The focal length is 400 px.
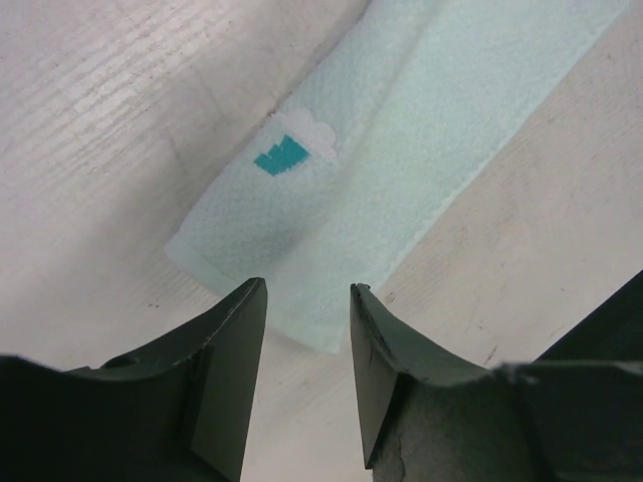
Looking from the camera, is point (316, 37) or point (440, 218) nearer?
point (316, 37)

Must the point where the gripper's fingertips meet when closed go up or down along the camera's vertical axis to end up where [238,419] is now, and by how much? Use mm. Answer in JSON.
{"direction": "down", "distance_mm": 29}

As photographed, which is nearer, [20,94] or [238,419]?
[238,419]

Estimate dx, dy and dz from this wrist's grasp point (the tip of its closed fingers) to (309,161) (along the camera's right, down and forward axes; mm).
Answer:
(0, -57, 38)

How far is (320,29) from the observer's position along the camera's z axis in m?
0.183

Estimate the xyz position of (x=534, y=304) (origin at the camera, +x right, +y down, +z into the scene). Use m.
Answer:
(0.158, 0.043, 0.287)

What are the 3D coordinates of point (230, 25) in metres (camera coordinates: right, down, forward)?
(-0.039, -0.096, 0.172)

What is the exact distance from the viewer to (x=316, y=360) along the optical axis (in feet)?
0.803

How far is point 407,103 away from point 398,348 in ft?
0.521

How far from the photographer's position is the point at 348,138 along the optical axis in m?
0.191

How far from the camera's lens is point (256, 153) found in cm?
18.5

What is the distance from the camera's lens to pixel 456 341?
0.275 meters

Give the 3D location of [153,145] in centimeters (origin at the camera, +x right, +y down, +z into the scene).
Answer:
(-7.5, -4.6, 17.8)

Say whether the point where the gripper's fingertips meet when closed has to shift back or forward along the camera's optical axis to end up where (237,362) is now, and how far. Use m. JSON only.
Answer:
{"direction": "back", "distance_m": 0.048}

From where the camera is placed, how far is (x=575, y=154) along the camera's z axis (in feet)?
0.826

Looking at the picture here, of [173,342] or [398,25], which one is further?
[398,25]

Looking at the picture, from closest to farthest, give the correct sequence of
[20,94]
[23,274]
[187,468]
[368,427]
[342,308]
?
[187,468] < [368,427] < [20,94] < [23,274] < [342,308]

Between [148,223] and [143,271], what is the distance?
2.5 centimetres

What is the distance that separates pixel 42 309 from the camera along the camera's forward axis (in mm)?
187

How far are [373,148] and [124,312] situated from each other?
0.154 meters

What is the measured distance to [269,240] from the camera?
0.652ft

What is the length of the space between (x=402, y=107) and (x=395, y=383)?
177mm

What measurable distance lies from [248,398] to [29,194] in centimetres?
13.5

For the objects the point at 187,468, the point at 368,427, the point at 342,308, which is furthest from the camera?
the point at 342,308

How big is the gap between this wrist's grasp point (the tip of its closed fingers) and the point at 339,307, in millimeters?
87

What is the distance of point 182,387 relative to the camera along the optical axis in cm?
6.3

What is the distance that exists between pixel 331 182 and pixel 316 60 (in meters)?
0.058
